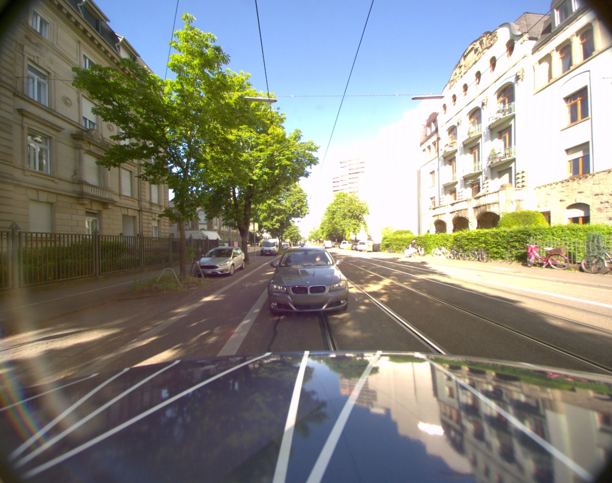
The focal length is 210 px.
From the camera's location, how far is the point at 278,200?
3676 centimetres

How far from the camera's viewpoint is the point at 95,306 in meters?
5.97

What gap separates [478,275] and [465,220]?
1529cm

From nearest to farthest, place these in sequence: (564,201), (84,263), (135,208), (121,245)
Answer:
1. (84,263)
2. (121,245)
3. (564,201)
4. (135,208)

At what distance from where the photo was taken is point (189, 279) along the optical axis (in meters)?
9.02

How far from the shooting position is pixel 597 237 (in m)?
9.45

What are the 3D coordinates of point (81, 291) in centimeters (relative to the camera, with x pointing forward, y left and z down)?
(769, 807, 170)

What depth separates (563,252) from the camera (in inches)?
364

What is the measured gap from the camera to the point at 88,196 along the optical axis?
14205mm

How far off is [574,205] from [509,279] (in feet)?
34.6

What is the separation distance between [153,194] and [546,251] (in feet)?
94.7

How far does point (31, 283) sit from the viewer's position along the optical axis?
23.3 feet

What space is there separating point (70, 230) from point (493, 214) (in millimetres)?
31810

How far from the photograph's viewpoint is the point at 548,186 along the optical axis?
15.2 m

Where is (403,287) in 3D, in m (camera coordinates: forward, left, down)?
(7.65, -3.43, 1.55)

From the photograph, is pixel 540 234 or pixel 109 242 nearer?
pixel 109 242

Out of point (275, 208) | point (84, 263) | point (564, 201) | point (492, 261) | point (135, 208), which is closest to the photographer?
point (84, 263)

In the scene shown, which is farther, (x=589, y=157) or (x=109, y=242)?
(x=589, y=157)

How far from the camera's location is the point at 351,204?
43841mm

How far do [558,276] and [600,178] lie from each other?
30.6 feet

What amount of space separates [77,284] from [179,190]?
5.52 metres

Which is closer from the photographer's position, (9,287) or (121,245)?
(9,287)

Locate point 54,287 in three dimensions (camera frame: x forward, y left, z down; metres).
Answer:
(7.47, 8.77, 1.50)
